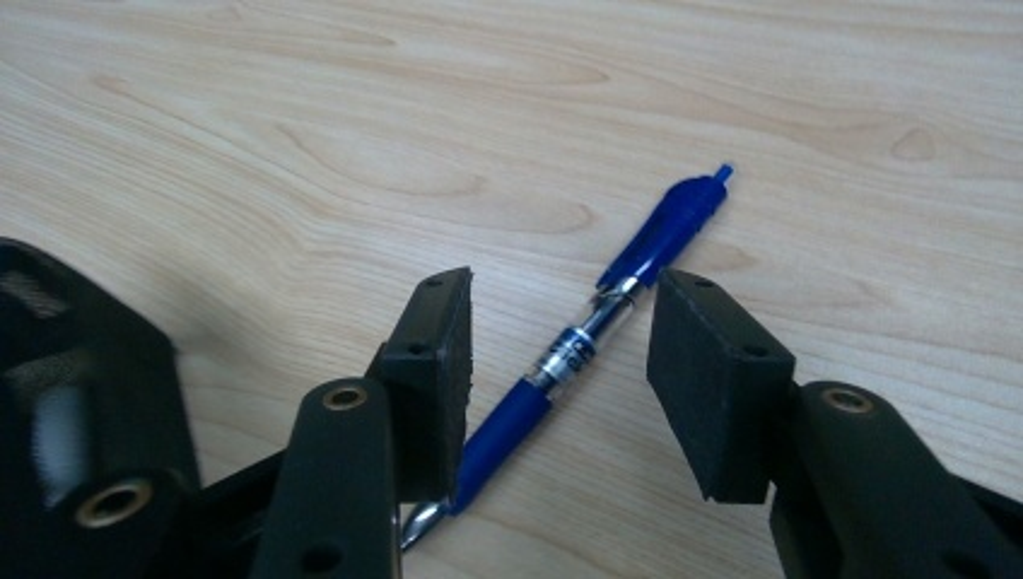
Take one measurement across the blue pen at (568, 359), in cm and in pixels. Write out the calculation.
Real size ≈ 1.0 cm
Endpoints: (551, 345), (581, 370)
Size in pixels = √((581 - 551)² + (370 - 345)²) = 39 px
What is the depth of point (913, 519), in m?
0.05
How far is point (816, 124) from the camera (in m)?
0.18
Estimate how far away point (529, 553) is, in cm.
13.2
